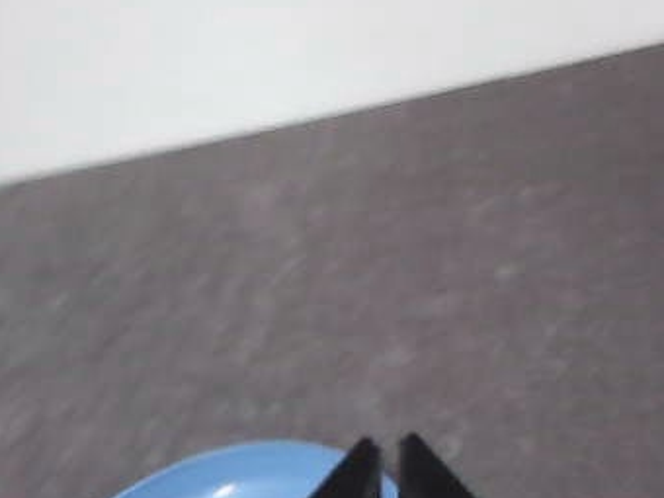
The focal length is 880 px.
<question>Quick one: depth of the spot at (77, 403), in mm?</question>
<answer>555</answer>
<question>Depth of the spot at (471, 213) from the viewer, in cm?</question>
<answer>59.8</answer>
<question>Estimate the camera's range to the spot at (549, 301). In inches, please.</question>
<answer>19.6</answer>
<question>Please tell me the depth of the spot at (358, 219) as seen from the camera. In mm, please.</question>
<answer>636</answer>
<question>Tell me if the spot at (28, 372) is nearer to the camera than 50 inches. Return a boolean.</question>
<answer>true</answer>
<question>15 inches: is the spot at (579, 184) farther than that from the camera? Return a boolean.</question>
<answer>true</answer>
